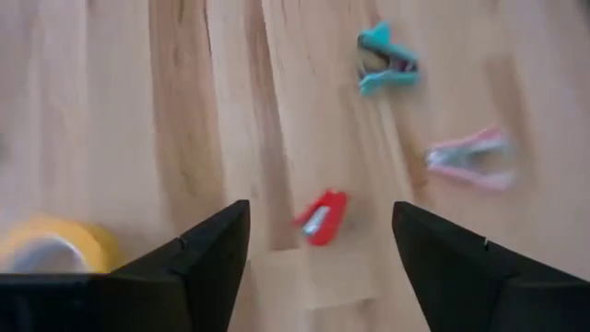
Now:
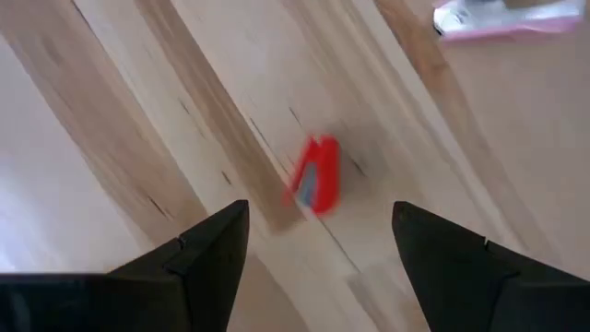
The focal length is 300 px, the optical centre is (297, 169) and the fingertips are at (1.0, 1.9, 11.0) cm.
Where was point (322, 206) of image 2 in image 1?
[318, 241]
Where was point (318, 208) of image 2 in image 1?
[314, 242]
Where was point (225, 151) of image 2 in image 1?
[263, 175]
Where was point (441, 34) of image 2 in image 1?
[427, 166]
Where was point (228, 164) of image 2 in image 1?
[259, 184]
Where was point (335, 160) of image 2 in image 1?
[341, 211]
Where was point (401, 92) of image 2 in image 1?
[394, 188]
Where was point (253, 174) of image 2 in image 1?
[274, 199]
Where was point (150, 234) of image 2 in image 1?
[174, 210]
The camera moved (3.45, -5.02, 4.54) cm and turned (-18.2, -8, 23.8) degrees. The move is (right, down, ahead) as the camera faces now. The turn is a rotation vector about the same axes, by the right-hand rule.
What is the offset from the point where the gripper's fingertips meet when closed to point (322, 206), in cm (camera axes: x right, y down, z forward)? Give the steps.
Match in image 1: (318, 241)
Lens distortion: small
With the camera's turn undone = (318, 241) rotated by (18.2, 8, -23.8) degrees = (367, 124)
Parallax in y = 124 - 206 = -82 px
Pixels from centre = 124 - 169 = -45 px
Depth = (focal length · move down - pixels from centre · move ahead) / parallax = (300 · (-5.02) - (-45) · 4.54) / (-82) = (-1506 - (-204.3)) / (-82) = -1301.7 / (-82) = 15.9 cm
Right of the camera = (x - centre x) · depth / focal length = (322 - 297) · 15.9 / 300 = 1.3 cm
Down from the camera = (y - centre y) · depth / focal length = (206 - 169) · 15.9 / 300 = 2.0 cm
Offset = (right, down, depth) - fingertips = (1.3, 2.0, 15.9) - (1.0, 1.9, 11.0) = (0.3, 0.1, 4.9) cm
Would closing now pinch that exact spot? no
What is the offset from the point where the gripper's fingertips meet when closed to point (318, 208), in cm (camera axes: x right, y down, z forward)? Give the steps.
Match in image 1: (314, 242)
Lens distortion: small
With the camera's turn undone = (314, 242) rotated by (18.2, 8, -23.8) degrees = (364, 127)
Parallax in y = 127 - 208 = -81 px
Pixels from centre = 127 - 169 = -42 px
Depth = (focal length · move down - pixels from centre · move ahead) / parallax = (300 · (-5.02) - (-42) · 4.54) / (-81) = (-1506 - (-190.68)) / (-81) = -1315.32 / (-81) = 16.2 cm
Right of the camera = (x - centre x) · depth / focal length = (318 - 297) · 16.2 / 300 = 1.1 cm
Down from the camera = (y - centre y) · depth / focal length = (208 - 169) · 16.2 / 300 = 2.1 cm
Offset = (right, down, depth) - fingertips = (1.1, 2.1, 16.2) - (1.0, 1.9, 11.0) = (0.1, 0.2, 5.2) cm
Would closing now pinch that exact spot? no
